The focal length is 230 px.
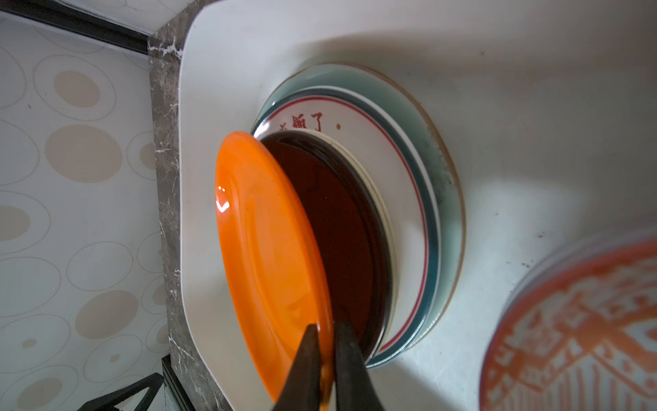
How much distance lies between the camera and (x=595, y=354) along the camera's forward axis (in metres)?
0.075

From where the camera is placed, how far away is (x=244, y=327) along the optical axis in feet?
0.564

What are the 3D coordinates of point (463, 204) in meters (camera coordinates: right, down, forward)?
(0.065, 0.001, 0.112)

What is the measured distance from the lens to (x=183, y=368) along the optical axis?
20.46 inches

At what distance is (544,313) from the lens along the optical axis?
59 mm

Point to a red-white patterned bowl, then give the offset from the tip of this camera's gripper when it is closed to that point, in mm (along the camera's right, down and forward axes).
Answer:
(575, 331), offset (80, -12, -21)

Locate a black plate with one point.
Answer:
(341,220)

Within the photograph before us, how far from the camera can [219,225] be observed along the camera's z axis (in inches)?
7.04

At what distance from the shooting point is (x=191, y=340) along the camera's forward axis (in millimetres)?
467

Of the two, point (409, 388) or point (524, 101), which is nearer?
point (524, 101)

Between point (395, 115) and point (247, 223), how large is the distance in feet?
0.369

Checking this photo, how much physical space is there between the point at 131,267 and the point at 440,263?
0.685m

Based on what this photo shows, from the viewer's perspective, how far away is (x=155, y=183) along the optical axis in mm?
549

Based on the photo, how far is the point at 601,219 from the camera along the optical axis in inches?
3.77

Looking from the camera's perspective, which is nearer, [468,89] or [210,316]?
[468,89]

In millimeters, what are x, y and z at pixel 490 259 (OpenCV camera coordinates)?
(86, 28, 122)

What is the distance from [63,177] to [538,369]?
26.91 inches

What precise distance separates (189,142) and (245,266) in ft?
0.342

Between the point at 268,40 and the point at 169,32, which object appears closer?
the point at 268,40
